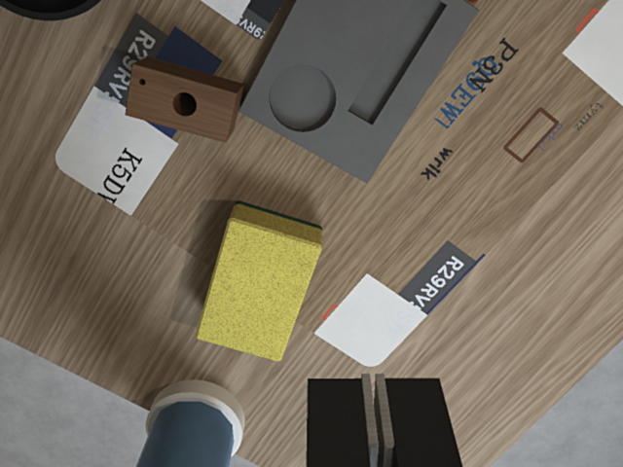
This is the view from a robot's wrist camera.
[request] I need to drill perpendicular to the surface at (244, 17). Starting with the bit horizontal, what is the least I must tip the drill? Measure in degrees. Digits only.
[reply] 90
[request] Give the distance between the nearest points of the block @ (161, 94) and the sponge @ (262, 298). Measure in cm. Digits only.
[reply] 5.7
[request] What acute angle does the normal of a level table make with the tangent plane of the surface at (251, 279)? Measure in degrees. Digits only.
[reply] 90
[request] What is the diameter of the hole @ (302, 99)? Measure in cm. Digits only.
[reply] 4.9
